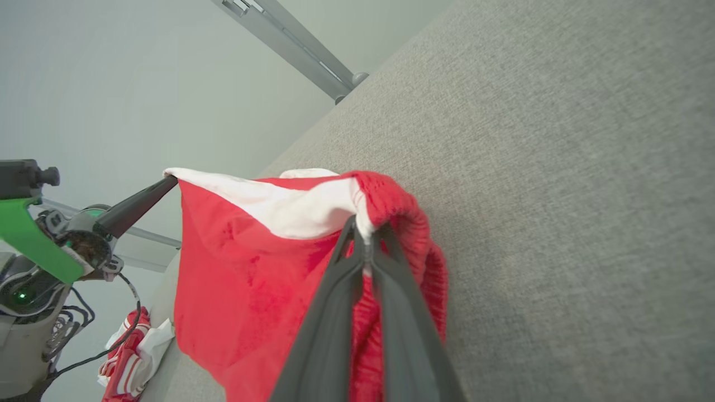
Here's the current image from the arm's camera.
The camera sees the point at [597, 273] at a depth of 0.09 meters.
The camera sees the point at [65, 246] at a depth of 0.22 meters.
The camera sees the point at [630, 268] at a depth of 0.08 meters.
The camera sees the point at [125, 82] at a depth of 0.52 meters.
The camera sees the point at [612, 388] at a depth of 0.07 meters.
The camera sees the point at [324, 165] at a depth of 0.24 meters.
